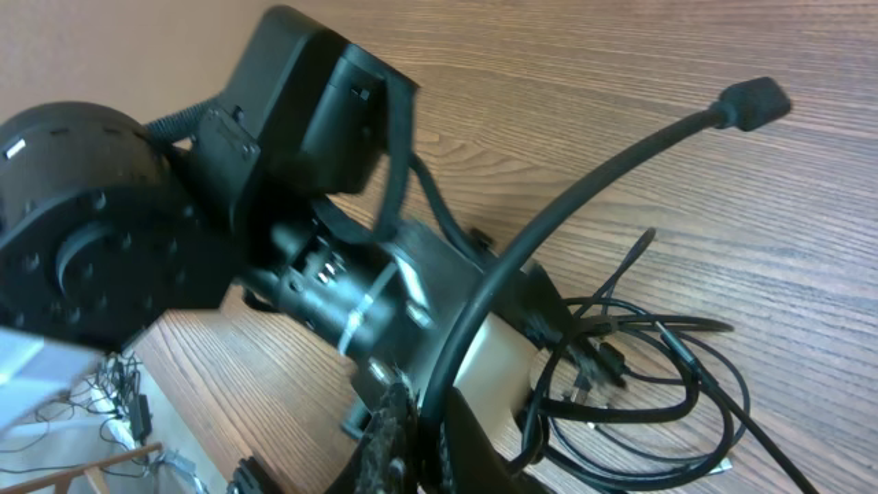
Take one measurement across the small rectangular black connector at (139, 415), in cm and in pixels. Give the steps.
Real size ≈ 24.1 cm
Edges: (137, 396), (143, 442)
Size in pixels = sqrt((143 - 137)^2 + (442 - 396)^2) = 46 px
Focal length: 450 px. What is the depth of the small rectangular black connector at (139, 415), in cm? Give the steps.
Distance = focal length * real size / size in pixels = 450 * 24.1 / 46 = 235.8 cm
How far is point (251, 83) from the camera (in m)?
0.170
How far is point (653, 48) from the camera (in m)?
0.423
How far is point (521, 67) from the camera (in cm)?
49.8
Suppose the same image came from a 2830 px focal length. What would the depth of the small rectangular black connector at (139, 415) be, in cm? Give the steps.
Distance = focal length * real size / size in pixels = 2830 * 24.1 / 46 = 1482.7 cm
